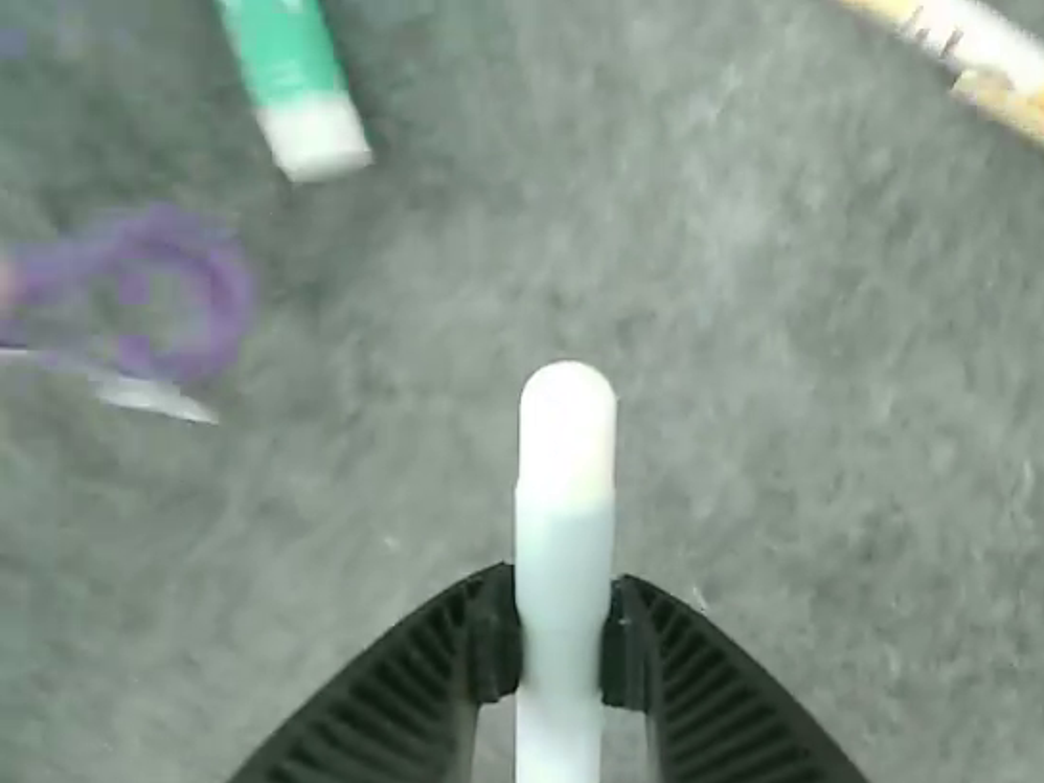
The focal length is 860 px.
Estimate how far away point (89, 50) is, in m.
0.196
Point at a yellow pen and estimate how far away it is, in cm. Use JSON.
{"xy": [1014, 79], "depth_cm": 19.3}
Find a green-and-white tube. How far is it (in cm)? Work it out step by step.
Location: (290, 75)
Edge pixels: (249, 97), (340, 65)
Span in the image = √((340 - 249)² + (97 - 65)²) = 96 px
Physical span ≈ 2.0 cm
Distance = focal length · physical span / span in the image = 860 · 2.0 / 96 = 17.9 cm
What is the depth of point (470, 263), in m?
0.212
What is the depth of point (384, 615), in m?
0.246
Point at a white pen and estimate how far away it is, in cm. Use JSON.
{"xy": [566, 494], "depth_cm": 11.5}
